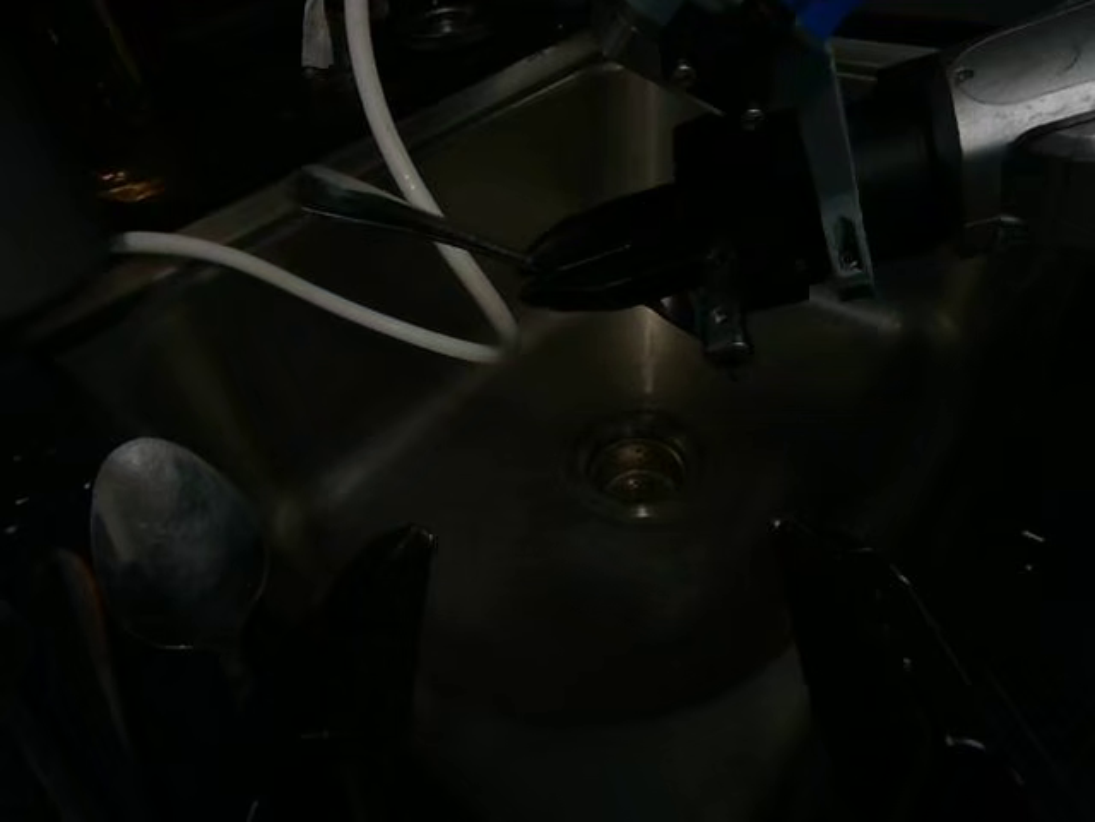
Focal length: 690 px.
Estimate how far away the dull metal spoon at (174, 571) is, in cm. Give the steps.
Physical size ≈ 5.4 cm
Opposite edges: (164, 648), (190, 453)
Apparent size = sqrt((190 - 164)^2 + (648 - 453)^2) = 197 px
Distance = focal length * physical size / apparent size = 690 * 5.4 / 197 = 18.9 cm
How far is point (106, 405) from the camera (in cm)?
31.5
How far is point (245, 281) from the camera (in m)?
0.387
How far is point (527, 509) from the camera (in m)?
0.481
